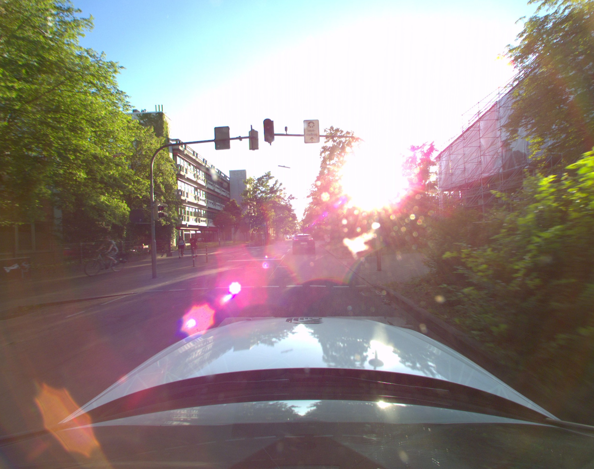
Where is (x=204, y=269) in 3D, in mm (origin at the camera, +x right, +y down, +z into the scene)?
(-4801, 1777, 11087)

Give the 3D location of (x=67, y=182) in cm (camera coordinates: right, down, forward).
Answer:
(-933, -198, 887)

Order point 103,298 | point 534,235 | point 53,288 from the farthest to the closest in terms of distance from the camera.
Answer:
1. point 53,288
2. point 103,298
3. point 534,235

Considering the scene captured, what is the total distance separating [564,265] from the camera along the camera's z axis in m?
2.18

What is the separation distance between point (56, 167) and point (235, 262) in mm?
8241

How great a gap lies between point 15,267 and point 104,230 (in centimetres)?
544

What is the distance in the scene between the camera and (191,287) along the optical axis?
708 centimetres

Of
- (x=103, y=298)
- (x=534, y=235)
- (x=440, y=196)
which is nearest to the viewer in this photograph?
(x=534, y=235)

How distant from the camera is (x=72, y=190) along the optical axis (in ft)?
32.3

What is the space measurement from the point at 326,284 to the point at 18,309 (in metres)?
7.81

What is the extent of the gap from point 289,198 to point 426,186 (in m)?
36.2

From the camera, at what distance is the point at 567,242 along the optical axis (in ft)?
8.12

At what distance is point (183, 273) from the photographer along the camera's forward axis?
9.92 metres

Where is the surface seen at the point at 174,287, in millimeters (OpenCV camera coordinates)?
(-4077, 1732, 7160)

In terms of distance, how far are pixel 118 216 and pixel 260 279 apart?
8.88 meters

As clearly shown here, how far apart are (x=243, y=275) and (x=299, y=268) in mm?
2600

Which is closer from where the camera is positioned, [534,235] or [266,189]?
[534,235]

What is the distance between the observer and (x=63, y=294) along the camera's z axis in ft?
21.4

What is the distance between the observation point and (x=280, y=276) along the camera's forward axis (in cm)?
825

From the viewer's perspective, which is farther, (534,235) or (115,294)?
(115,294)

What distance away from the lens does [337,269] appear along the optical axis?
9.49 m

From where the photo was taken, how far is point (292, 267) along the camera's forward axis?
10.4 metres

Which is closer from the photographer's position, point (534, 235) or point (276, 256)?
point (534, 235)
